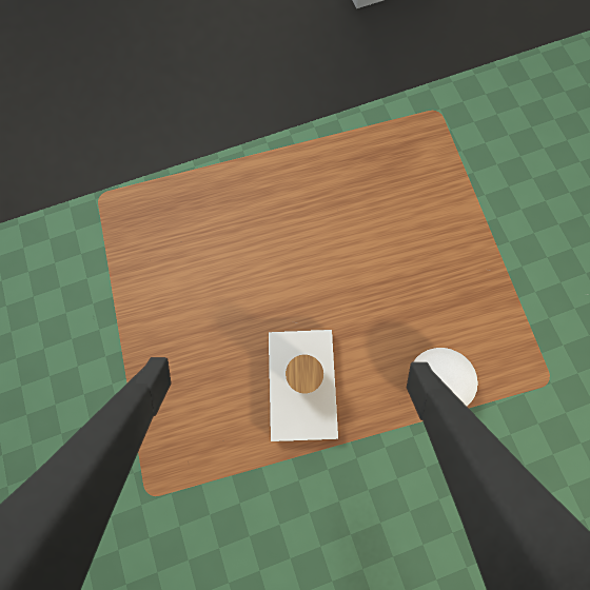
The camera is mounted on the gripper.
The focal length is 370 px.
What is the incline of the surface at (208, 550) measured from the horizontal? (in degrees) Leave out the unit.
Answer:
0
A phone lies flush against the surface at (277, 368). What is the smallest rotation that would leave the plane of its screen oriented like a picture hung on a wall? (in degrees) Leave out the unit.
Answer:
90
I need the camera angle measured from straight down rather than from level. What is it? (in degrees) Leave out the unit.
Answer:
13
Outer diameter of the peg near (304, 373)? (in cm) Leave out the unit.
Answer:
2.8
